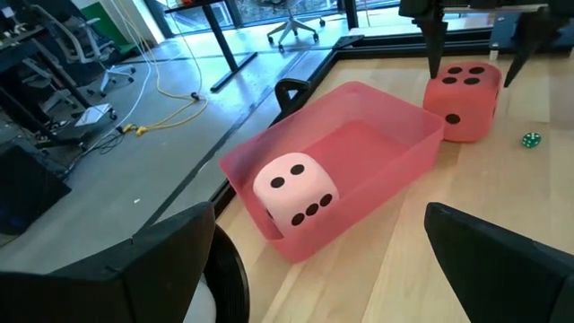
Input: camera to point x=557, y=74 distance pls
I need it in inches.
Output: 17.4 inches
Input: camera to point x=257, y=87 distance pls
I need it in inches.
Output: 104.0 inches
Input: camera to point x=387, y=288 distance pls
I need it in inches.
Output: 11.7 inches
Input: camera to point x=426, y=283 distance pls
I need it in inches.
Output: 11.4 inches
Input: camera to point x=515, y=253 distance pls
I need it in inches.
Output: 2.7 inches
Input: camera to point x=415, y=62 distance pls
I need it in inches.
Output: 23.1 inches
